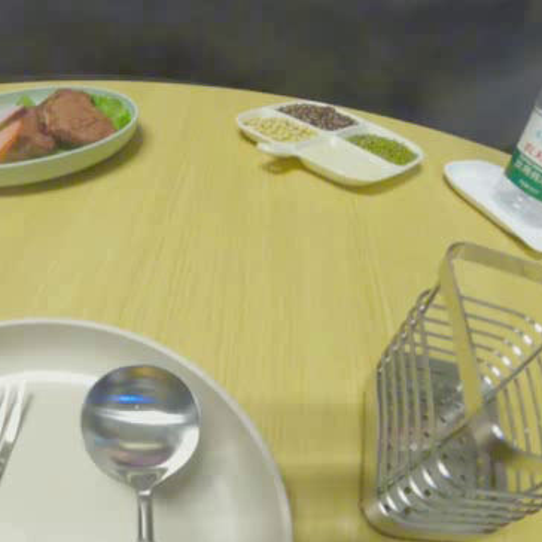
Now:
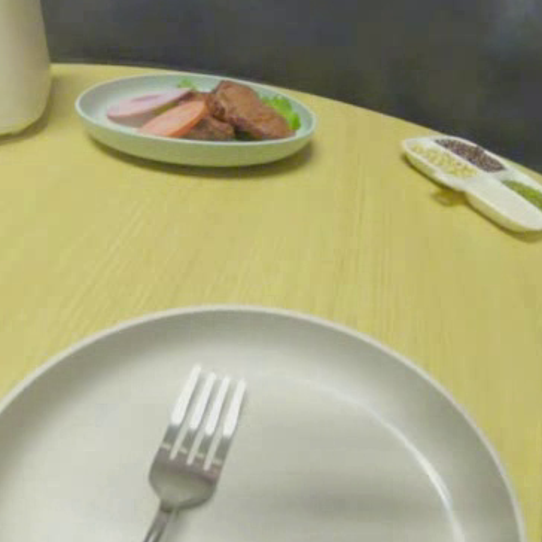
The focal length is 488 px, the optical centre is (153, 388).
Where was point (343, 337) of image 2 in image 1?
[101, 333]
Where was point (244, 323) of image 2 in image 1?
[16, 335]
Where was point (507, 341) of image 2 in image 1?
[322, 303]
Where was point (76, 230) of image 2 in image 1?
out of view
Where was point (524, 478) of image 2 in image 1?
[334, 440]
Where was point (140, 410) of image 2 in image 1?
out of view
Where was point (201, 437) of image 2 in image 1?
out of view
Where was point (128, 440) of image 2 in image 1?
out of view
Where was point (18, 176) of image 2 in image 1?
out of view
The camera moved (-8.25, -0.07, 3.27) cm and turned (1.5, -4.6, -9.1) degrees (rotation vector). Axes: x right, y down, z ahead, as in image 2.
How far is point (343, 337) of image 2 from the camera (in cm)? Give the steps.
In image 1: (101, 333)
Lens distortion: too large to triangulate
Depth by eye ≈ 19.7 cm
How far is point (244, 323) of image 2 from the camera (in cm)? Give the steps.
In image 1: (16, 335)
Lens distortion: too large to triangulate
Depth by eye ≈ 20.5 cm
